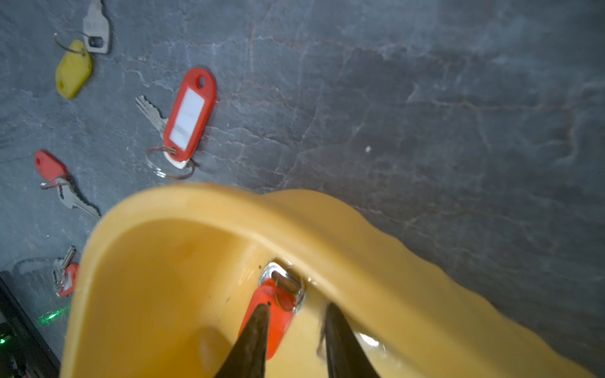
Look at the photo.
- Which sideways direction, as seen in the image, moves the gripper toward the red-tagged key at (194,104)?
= left
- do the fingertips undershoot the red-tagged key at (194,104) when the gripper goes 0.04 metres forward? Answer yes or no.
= yes
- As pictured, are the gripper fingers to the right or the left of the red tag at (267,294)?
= right
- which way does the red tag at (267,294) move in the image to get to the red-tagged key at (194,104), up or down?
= up
